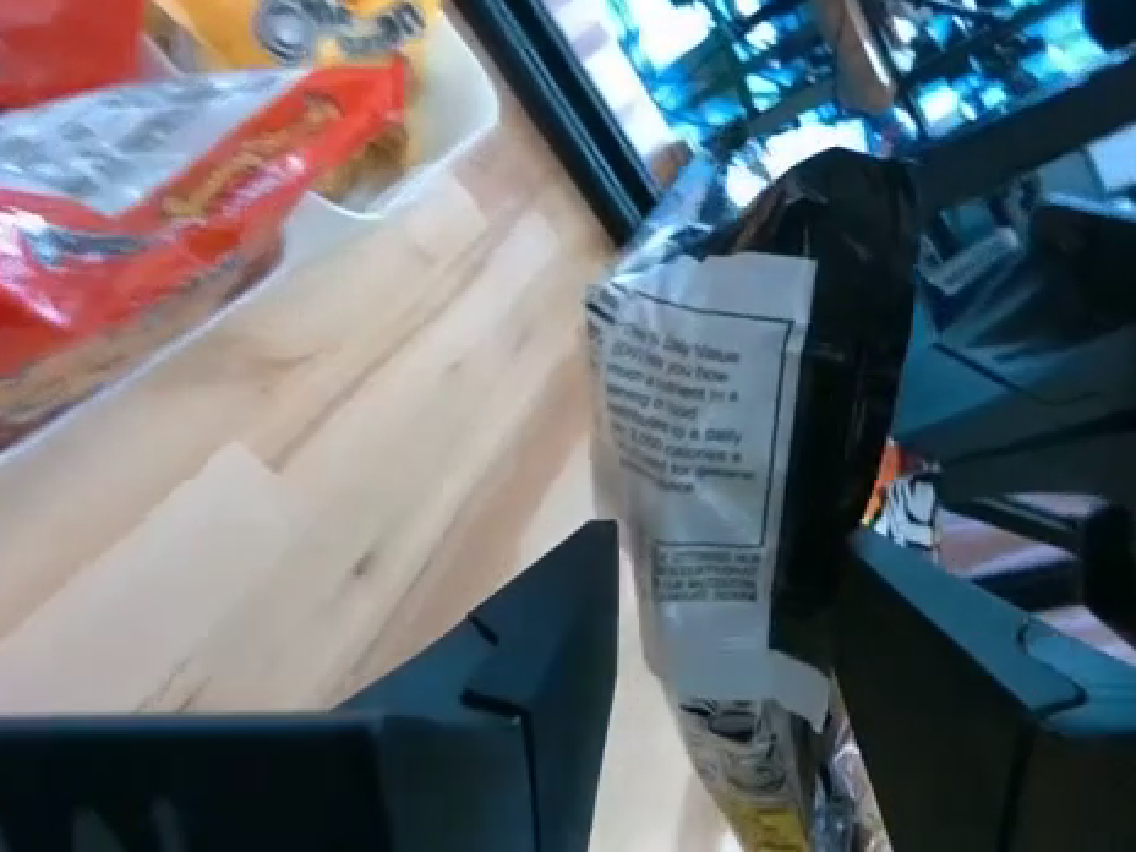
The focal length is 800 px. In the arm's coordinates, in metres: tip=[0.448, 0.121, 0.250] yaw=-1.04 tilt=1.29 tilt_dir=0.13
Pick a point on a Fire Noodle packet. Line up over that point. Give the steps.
Fire Noodle packet: at (69, 224)
Where the gripper would land: (720, 557)
Offset right in the picture: about -0.079 m
Offset up in the picture: about 0.067 m
Picture right, in the arm's axes = (cos(yaw), sin(yaw)) = (cos(-1.04), sin(-1.04)) = (0.506, -0.862)
Picture up, in the arm's axes = (-sin(yaw), cos(yaw)) = (0.862, 0.506)
Move = offset right * picture right + offset up * picture up = -0.079 * (0.506, -0.862) + 0.067 * (0.862, 0.506) = (0.018, 0.102) m
Target = tip + move = (0.448, 0.121) + (0.018, 0.102) = (0.466, 0.223) m
Distance to move = sqrt(0.018^2 + 0.102^2) = 0.104 m
Lined up already (within 0.02 m)? 0.104 >= 0.02, so no
